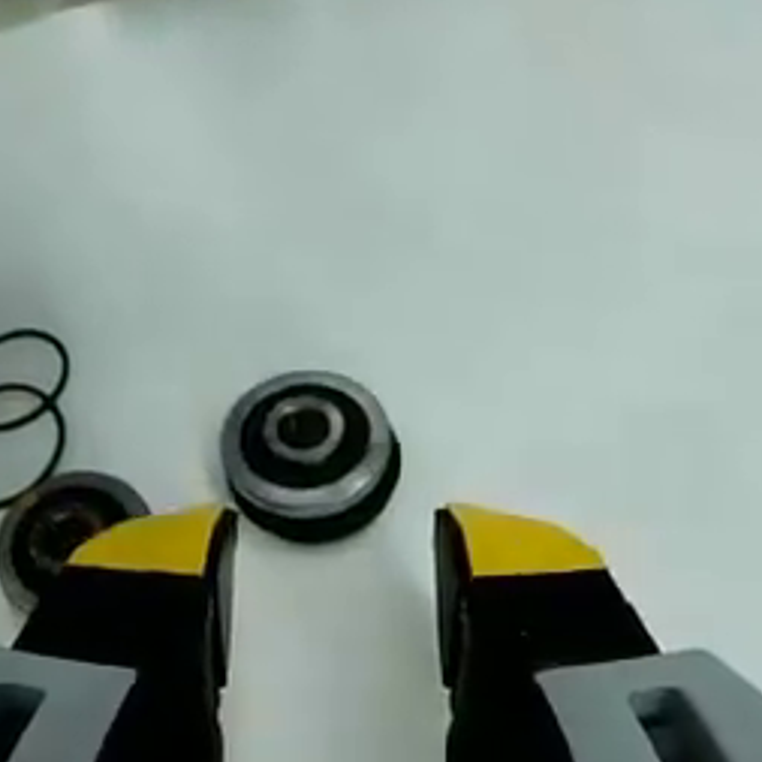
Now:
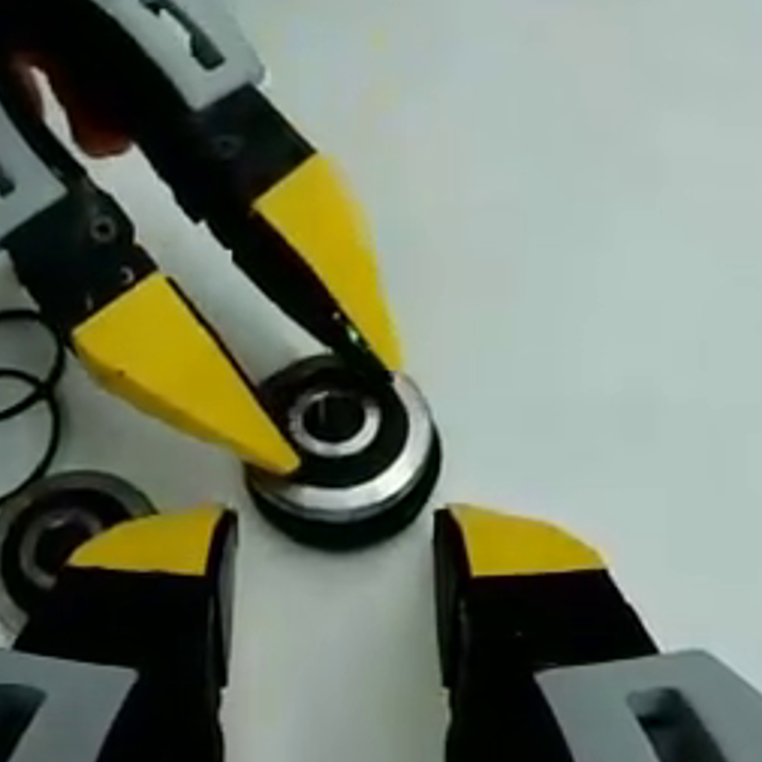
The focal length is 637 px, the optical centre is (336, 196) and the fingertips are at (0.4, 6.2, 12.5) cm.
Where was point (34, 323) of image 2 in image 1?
[41, 341]
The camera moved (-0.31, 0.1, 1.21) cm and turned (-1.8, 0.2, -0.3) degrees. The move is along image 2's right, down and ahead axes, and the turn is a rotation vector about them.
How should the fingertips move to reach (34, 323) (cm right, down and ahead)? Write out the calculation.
Same point in image 1: (41, 341)
Lens distortion: too large to triangulate
Depth by eye ≈ 18.1 cm
Right of the camera ≈ -9.4 cm
Down from the camera ≈ 4.0 cm
Offset = (right, down, depth) - fingertips = (-9.4, 4.0, 18.1) - (0.4, 6.2, 12.5) = (-9.8, -2.2, 5.6) cm
If I closed now, would that point be between the fingertips? no
